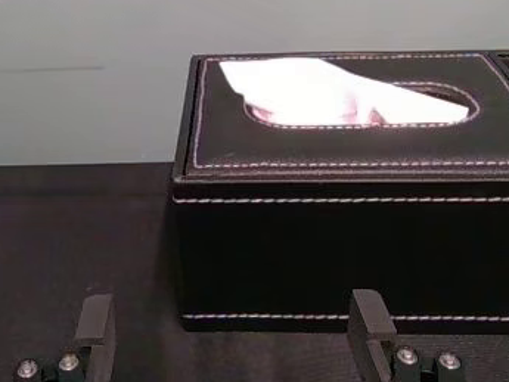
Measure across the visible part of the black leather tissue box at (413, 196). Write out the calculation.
Real size ≈ 15.0 cm
Edges: (413, 53), (413, 331)
Apparent size = 331 - 53 = 278 px
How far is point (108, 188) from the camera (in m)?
0.40
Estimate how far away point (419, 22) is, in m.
0.62
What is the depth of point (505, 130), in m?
0.26
